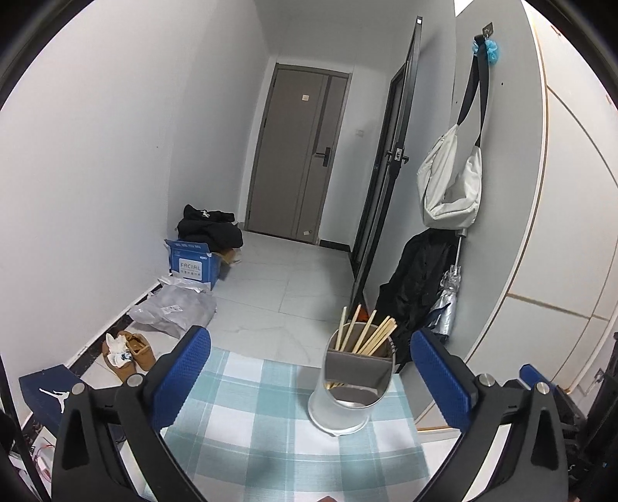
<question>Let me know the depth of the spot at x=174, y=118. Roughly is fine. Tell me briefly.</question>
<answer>Measured from the camera, the spot at x=174, y=118 is 0.96 metres away.</answer>
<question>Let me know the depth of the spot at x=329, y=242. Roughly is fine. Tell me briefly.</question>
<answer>Measured from the camera, the spot at x=329, y=242 is 2.69 metres away.</answer>
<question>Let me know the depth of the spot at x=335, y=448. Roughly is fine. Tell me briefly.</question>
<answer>Measured from the camera, the spot at x=335, y=448 is 0.31 metres away.</answer>
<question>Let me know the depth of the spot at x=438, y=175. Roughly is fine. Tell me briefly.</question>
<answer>Measured from the camera, the spot at x=438, y=175 is 0.53 metres away.</answer>
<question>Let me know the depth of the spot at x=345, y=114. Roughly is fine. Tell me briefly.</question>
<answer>Measured from the camera, the spot at x=345, y=114 is 2.16 metres away.</answer>
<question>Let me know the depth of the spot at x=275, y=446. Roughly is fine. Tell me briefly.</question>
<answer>Measured from the camera, the spot at x=275, y=446 is 0.29 metres away.</answer>
